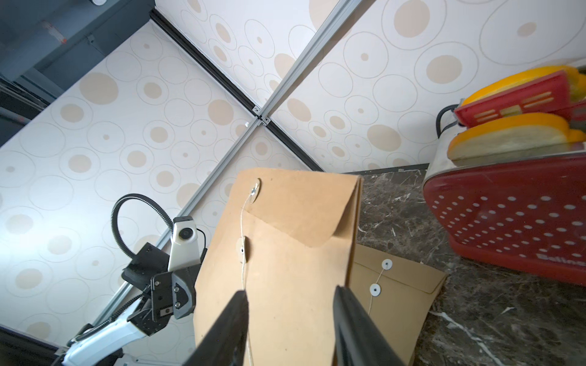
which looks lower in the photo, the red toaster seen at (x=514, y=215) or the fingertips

The fingertips

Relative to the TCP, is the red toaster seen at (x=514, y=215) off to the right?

Yes

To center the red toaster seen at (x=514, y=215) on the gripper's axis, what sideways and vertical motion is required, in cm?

25.6 to the right, then 5.1 down

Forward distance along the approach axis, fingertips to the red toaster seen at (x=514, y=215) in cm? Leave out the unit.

13.6

